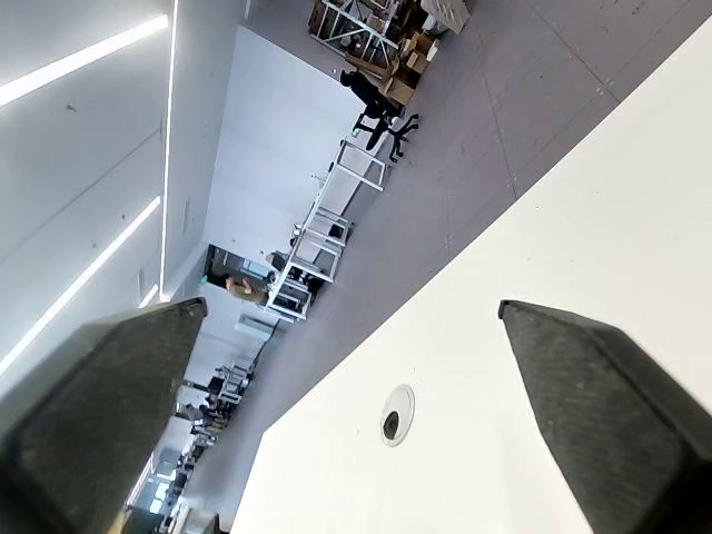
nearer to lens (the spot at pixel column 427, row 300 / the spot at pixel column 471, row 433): The spot at pixel column 471, row 433.
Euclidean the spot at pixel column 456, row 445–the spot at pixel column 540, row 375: 17.9 cm.
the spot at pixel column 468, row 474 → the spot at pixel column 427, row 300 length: 18.1 cm.
